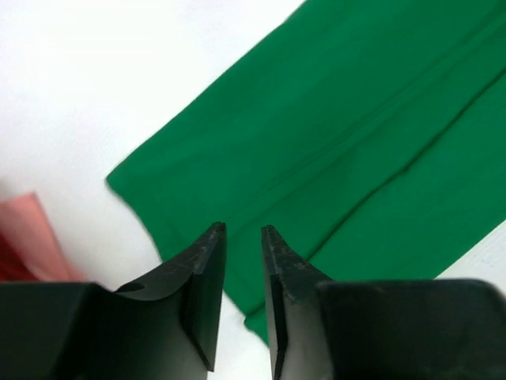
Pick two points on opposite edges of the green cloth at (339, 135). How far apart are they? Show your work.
Actual size ≈ 23.5 cm
Opposite edges: (259, 43), (450, 263)
Apparent size = √((450 - 259)² + (263 - 43)²) = 291 px
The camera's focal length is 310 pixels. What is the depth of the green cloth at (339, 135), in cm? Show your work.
Depth = focal length · actual size / apparent size = 310 · 23.5 / 291 = 25.0 cm
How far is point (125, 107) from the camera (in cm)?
25.2
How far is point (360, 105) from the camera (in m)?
0.238
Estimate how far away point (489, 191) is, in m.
0.242
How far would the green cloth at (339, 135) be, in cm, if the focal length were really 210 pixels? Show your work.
Depth = focal length · actual size / apparent size = 210 · 23.5 / 291 = 17.0 cm
